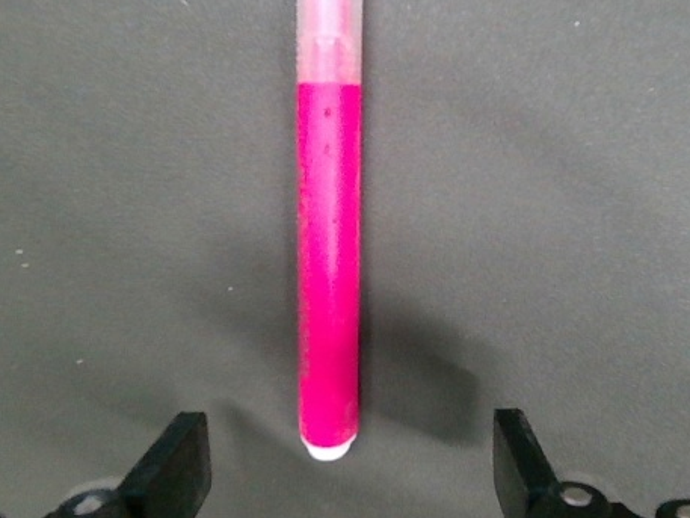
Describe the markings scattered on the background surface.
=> Small white specks
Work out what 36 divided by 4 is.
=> 36 divided by 4 is 9.
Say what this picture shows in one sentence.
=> A pink marker-like object with a white end lies on a grey surface, with the black fingers of a gripper at the bottom of the view.
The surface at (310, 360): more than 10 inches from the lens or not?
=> Nope
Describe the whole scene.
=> A bright pink, marker-like stick with a white tip at its lower end lies upright in the view on a plain grey surface. Its upper part is a paler, translucent pink and runs out of the top of the frame. Two black gripper fingers show at the bottom corners, and soft shadows fall on the surface.
